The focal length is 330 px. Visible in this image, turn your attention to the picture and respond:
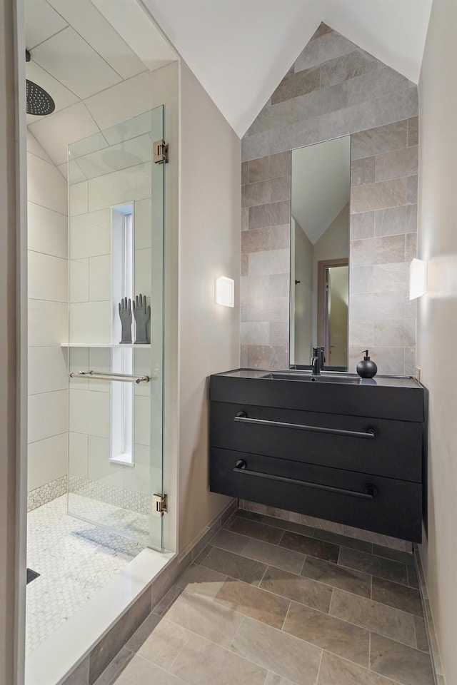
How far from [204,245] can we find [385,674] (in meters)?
1.97

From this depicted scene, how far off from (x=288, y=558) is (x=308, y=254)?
5.87 ft

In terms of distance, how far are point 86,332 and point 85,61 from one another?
1387 millimetres

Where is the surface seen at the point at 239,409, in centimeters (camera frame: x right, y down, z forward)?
(6, 38, 184)

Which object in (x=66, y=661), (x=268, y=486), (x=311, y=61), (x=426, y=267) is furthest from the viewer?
(x=311, y=61)

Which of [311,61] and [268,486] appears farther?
[311,61]

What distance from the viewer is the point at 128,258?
1.70 metres

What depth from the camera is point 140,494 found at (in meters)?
1.68

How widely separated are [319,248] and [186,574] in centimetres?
200

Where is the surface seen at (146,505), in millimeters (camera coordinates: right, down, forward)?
(-416, 823, 1648)

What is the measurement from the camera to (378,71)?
1.91 m

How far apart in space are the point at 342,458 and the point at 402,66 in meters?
2.13

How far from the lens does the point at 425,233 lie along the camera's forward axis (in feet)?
5.11

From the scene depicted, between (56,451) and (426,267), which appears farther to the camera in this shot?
(56,451)

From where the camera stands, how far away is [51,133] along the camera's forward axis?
2.07m

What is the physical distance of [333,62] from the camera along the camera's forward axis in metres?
2.02

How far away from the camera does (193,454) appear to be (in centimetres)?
175

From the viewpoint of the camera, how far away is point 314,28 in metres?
2.03

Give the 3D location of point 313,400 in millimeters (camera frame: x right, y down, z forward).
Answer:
(426, 291, 1632)

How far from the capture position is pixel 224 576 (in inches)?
63.1

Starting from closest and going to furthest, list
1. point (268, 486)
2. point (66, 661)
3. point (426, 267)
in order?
point (66, 661) < point (426, 267) < point (268, 486)

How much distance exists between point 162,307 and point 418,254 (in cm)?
140

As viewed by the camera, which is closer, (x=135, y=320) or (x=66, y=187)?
(x=135, y=320)
